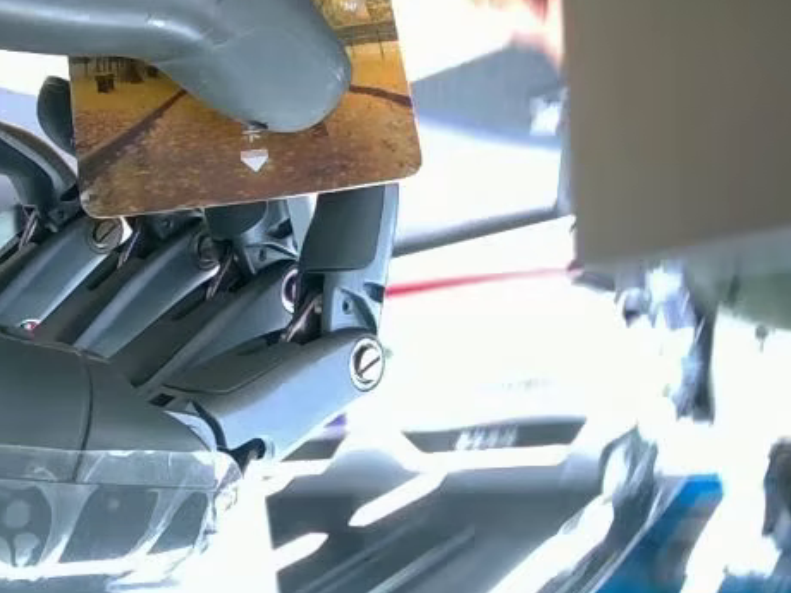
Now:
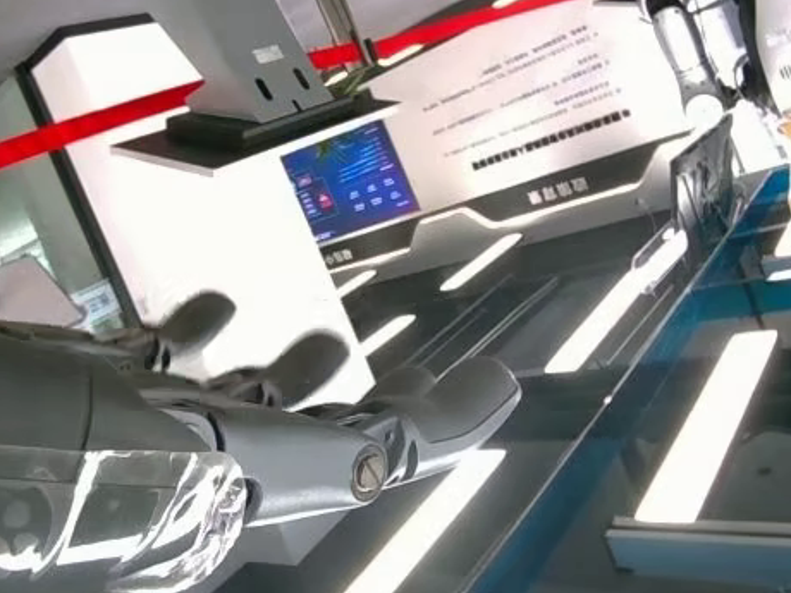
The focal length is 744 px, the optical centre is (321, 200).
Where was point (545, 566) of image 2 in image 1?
out of view
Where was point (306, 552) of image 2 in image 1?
out of view
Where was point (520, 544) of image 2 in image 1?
out of view
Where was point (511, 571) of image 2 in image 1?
out of view
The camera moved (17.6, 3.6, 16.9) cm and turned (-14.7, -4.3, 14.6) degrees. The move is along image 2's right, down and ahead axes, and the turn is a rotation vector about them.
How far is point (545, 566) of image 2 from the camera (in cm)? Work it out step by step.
In image 1: out of view, so can't triangulate
Depth ≈ 253.2 cm
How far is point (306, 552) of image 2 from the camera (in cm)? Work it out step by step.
In image 1: out of view, so can't triangulate
Depth ≈ 339.8 cm
